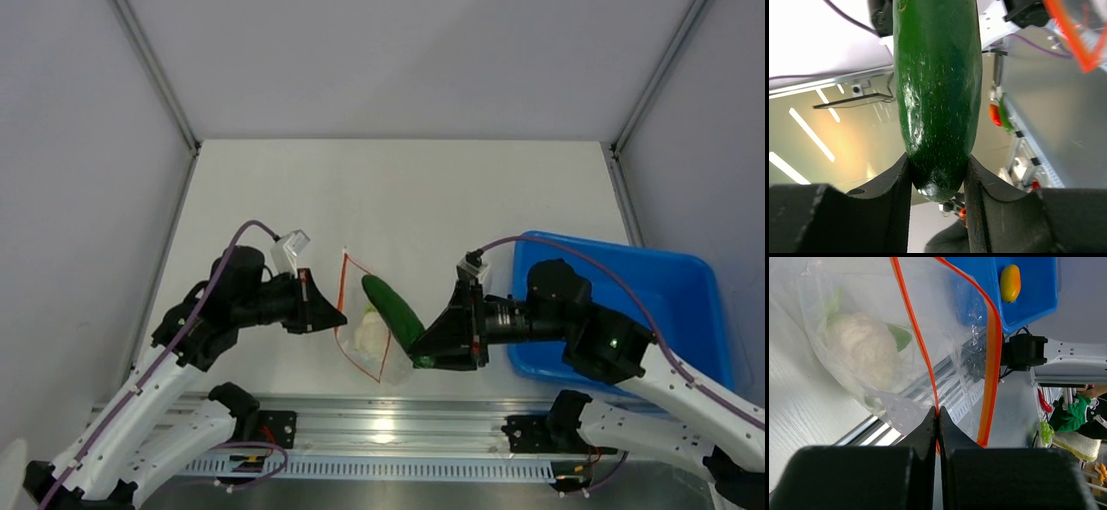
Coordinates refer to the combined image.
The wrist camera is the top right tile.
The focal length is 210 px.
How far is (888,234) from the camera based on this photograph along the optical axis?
6.8 centimetres

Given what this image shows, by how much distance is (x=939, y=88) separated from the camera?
0.10 meters

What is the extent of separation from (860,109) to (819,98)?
173 mm

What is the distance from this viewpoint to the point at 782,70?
0.77m

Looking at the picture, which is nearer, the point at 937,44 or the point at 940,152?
the point at 937,44

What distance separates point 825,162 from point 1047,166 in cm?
106.3

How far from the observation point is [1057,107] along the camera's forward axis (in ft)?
1.70

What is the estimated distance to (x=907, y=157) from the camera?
0.397 ft

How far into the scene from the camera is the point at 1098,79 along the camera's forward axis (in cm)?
38.7

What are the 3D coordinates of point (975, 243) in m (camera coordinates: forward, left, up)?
(0.094, -0.016, -0.054)

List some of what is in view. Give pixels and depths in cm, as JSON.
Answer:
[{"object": "cucumber", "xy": [938, 89], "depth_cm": 9.9}]

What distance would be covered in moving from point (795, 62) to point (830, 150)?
1.568 feet

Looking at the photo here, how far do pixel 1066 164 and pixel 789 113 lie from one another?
108.0cm

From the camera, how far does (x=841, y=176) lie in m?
1.19

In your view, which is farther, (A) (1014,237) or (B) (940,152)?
(B) (940,152)

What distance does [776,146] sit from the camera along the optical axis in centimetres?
100.9

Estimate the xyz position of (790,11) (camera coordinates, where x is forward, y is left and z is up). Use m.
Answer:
(0.564, 0.413, 0.319)

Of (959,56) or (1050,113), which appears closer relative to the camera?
(959,56)
